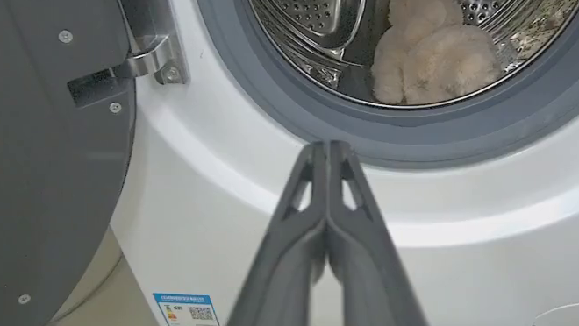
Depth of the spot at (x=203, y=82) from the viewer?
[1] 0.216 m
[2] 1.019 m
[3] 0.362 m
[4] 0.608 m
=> 3
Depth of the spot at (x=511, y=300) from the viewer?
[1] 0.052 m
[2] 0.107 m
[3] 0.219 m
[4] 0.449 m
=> 4
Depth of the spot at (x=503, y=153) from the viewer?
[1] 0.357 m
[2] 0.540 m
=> 1
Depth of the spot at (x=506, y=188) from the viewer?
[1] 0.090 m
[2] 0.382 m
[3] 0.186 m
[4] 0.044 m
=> 2
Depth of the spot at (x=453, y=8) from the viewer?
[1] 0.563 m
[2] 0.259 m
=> 1
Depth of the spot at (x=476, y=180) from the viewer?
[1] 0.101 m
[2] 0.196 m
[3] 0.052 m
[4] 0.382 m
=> 4
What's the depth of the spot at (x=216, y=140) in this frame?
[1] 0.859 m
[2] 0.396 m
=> 2
